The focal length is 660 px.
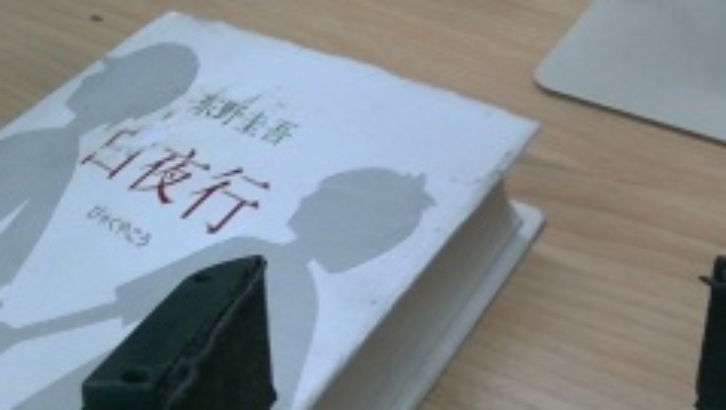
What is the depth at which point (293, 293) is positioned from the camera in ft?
0.455

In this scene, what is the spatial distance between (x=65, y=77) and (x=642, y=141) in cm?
23.9

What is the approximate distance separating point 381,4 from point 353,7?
12 mm

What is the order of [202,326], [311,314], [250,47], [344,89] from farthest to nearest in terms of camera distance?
1. [250,47]
2. [344,89]
3. [311,314]
4. [202,326]

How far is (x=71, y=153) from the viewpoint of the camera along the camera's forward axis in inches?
7.49

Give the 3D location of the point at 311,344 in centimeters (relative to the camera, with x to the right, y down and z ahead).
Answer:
(-1.0, 2.7, 12.9)

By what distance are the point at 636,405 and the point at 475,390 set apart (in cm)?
3.9

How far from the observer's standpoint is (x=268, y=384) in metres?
0.092

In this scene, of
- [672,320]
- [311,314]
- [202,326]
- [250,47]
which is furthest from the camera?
[250,47]

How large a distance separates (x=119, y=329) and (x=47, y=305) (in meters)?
0.022

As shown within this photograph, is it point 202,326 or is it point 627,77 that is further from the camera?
point 627,77

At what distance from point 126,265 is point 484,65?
14.9 centimetres

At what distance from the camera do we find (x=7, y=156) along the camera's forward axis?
19.7 cm

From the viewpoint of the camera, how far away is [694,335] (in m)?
0.157

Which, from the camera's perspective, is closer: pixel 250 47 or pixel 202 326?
pixel 202 326

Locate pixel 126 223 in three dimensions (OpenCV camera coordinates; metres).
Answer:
(-0.056, 0.005, 0.165)

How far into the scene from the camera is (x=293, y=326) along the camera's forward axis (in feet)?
0.435

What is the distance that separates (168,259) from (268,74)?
0.067 metres

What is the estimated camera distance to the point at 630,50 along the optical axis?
0.757ft

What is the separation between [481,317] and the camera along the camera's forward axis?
6.86 inches

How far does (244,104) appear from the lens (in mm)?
188

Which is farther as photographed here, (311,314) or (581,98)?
(581,98)

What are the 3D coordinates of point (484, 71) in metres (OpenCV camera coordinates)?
(0.045, -0.049, 0.243)
